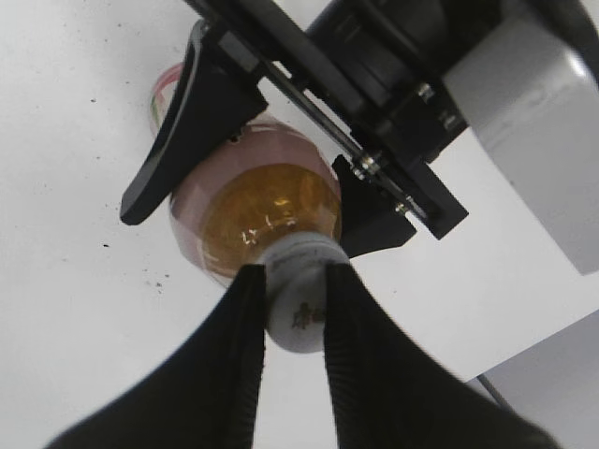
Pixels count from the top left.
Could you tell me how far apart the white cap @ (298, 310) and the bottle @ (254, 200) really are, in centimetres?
3.5cm
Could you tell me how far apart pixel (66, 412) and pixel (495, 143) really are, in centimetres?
39.6cm
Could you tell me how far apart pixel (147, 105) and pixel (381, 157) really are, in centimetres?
19.8cm
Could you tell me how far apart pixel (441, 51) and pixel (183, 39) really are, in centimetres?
20.1cm
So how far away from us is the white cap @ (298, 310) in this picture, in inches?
4.4in
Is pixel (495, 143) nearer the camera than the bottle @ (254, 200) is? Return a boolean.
true
